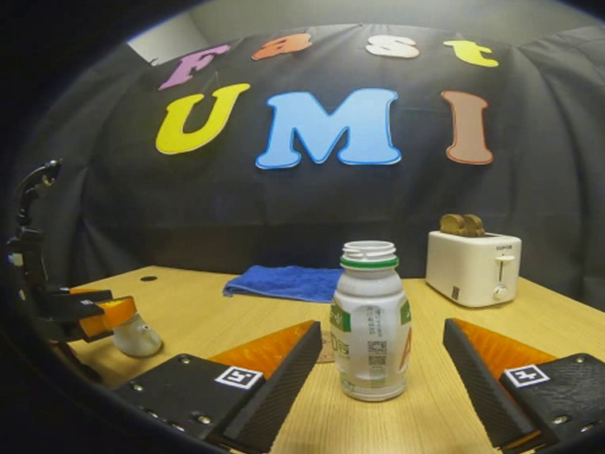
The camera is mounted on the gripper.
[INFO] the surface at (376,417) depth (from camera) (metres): 0.149
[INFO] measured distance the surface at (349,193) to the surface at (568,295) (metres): 0.746
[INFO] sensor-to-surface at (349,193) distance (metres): 0.603
